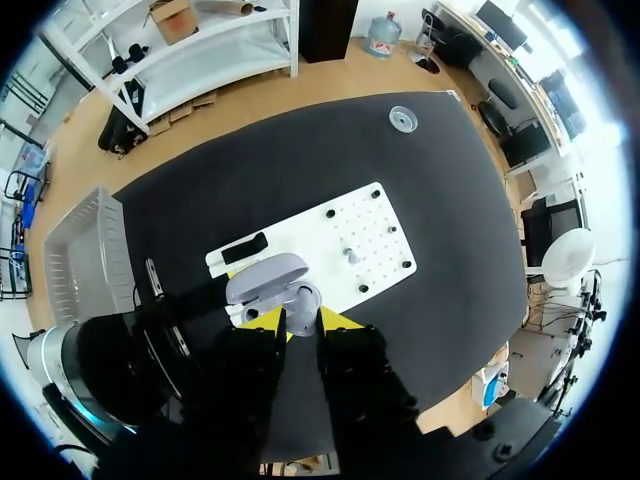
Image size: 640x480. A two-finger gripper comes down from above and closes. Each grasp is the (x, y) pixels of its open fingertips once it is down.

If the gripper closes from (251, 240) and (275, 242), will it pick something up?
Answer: No

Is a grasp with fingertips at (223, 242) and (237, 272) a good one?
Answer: Yes

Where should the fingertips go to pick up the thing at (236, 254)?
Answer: [[241, 236], [253, 263]]

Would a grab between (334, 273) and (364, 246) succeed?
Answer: Yes

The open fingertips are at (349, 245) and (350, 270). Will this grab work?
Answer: Yes

